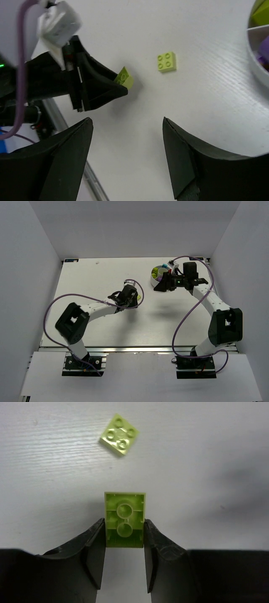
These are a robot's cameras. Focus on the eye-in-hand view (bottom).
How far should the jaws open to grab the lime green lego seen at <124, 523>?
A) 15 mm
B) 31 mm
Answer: B
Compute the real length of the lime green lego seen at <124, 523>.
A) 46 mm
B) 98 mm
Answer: A
